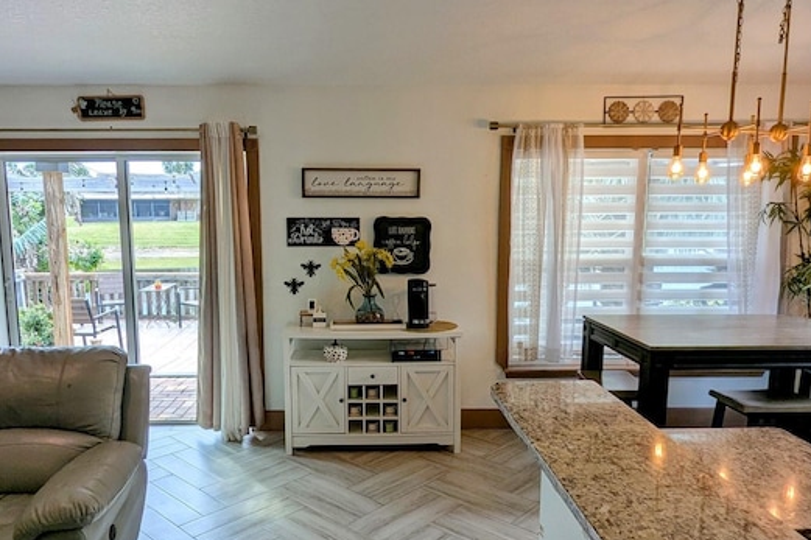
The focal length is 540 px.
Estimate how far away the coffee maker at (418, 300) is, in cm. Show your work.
Opposite edges: (419, 278), (418, 329)
Actual span ≈ 33.1 cm
Span in pixels = √((419 - 418)² + (329 - 278)²) = 51 px
Distance from the camera = focal length · actual span / span in pixels = 540 · 33.1 / 51 = 350.5 cm
